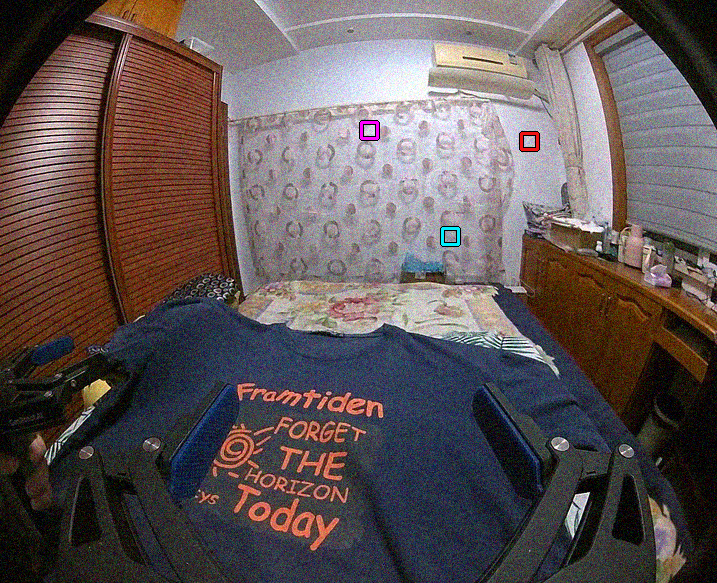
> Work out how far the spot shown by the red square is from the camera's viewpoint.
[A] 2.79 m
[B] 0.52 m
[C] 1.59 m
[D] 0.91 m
[C] 1.59 m
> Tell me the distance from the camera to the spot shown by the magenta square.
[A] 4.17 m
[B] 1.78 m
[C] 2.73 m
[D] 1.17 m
[B] 1.78 m
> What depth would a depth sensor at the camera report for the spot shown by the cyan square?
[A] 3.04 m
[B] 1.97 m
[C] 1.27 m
[B] 1.97 m
